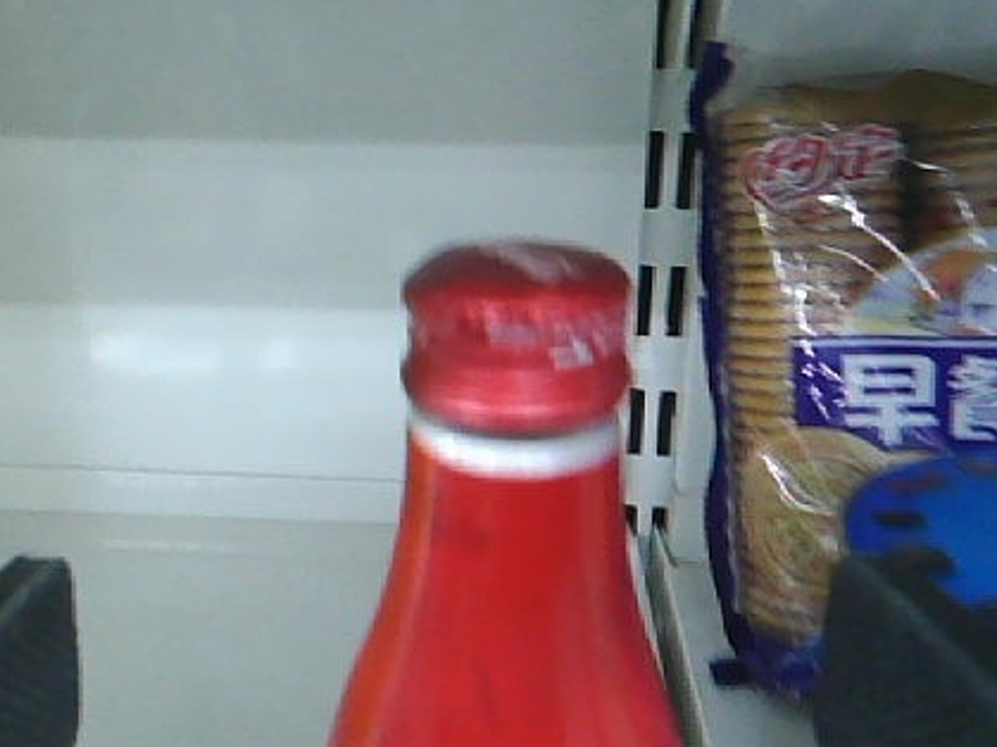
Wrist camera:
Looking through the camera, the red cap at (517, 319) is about 13 cm away.
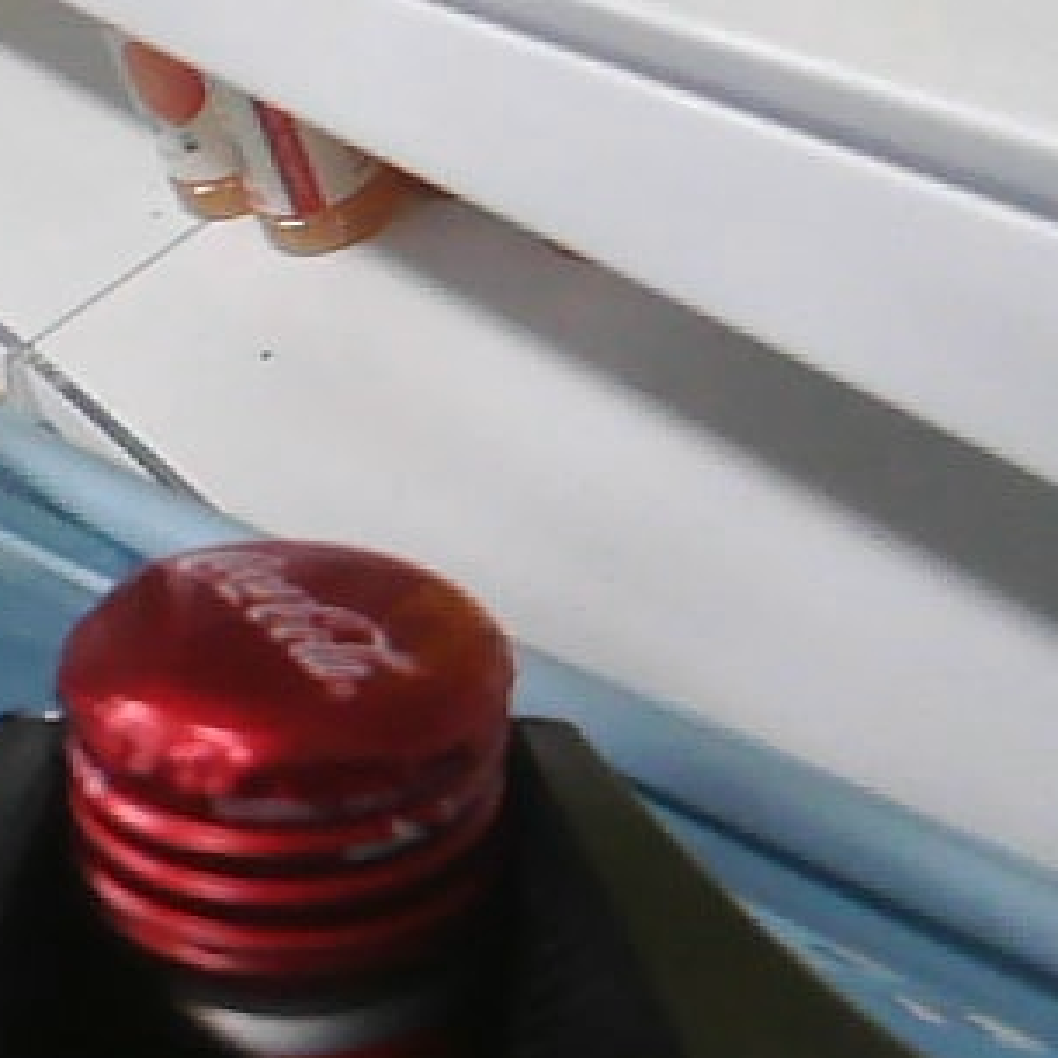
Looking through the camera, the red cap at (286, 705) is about 10 cm away.
